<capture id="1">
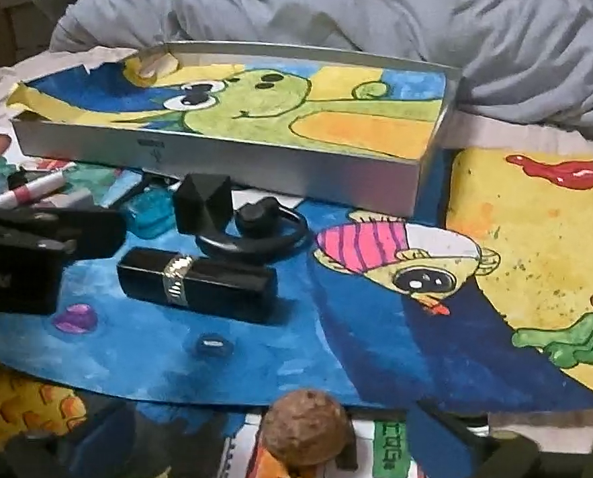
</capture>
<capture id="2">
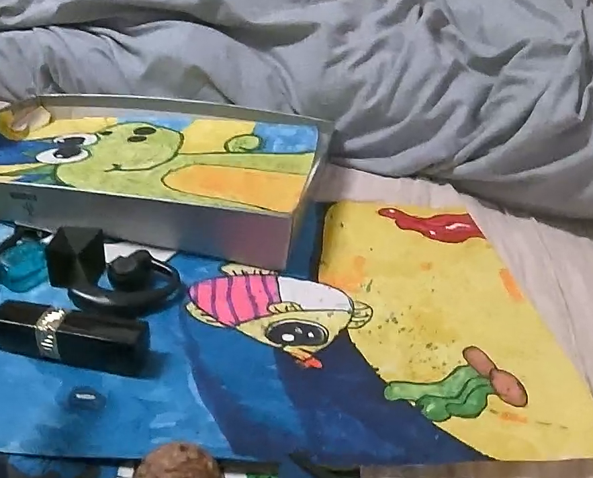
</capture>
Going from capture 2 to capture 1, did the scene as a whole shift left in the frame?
no

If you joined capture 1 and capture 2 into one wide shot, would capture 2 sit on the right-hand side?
yes

